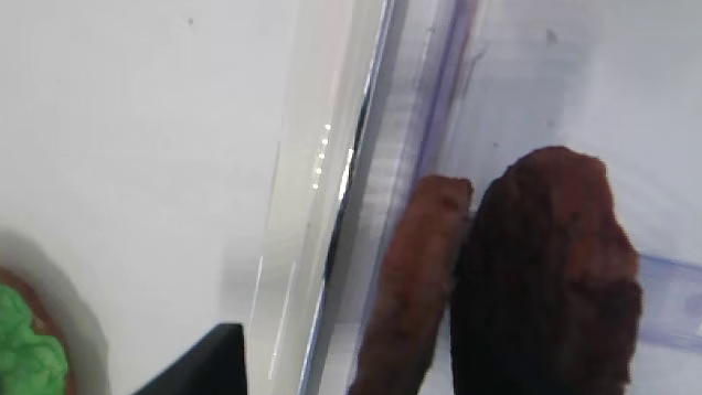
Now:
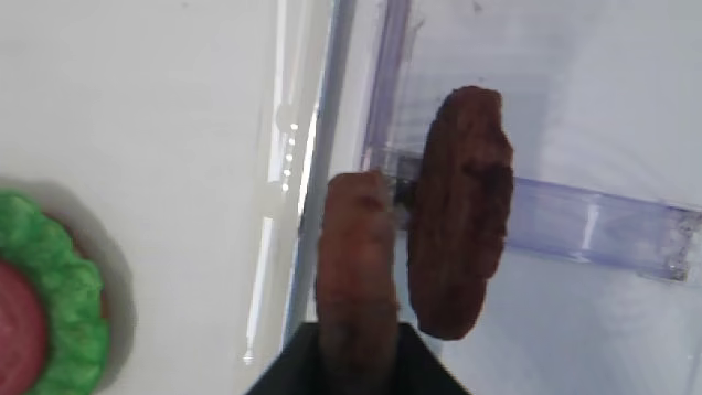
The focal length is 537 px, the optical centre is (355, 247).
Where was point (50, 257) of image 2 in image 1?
[3, 333]
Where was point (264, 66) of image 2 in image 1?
[282, 99]
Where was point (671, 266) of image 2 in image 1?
out of view
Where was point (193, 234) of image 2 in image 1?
[185, 299]
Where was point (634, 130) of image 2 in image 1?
out of view
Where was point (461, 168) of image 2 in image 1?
[569, 283]
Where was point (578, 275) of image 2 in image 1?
[652, 363]
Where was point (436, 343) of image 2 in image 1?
out of view
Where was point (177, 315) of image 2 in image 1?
hidden
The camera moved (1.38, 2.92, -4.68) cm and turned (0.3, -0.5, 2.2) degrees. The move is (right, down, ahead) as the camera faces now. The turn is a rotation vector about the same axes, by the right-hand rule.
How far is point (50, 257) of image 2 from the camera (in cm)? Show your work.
In image 1: (3, 333)
Lens distortion: small
Corrected for the turn = (3, 333) rotated by (-0.3, 0.5, -2.2) degrees = (13, 349)
Shift in y = 349 - 257 = 92 px
Pixels from centre = 349 - 247 = 102 px
Depth = (focal length * move down - pixels from centre * move ahead) / shift = (537 * 2.92 - 102 * (-4.68)) / 92 = (1568.04 - (-477.36)) / 92 = 2045.4 / 92 = 22.2 cm
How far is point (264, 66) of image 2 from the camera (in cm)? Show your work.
In image 1: (282, 99)
Lens distortion: small
Corrected for the turn = (282, 99) rotated by (-0.3, 0.5, -2.2) degrees = (281, 105)
Shift in y = 105 - 66 = 39 px
Pixels from centre = 105 - 247 = -142 px
Depth = (focal length * move down - pixels from centre * move ahead) / shift = (537 * 2.92 - (-142) * (-4.68)) / 39 = (1568.04 - 664.56) / 39 = 903.48 / 39 = 23.2 cm
